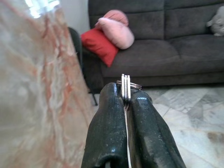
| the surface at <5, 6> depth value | 26 cm. |
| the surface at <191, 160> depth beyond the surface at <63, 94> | 39 cm. |
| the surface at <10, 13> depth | 27 cm. |
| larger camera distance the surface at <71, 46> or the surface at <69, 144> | The surface at <71, 46>. |
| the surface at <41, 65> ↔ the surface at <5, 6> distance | 13 cm. |
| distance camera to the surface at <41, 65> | 35 cm. |
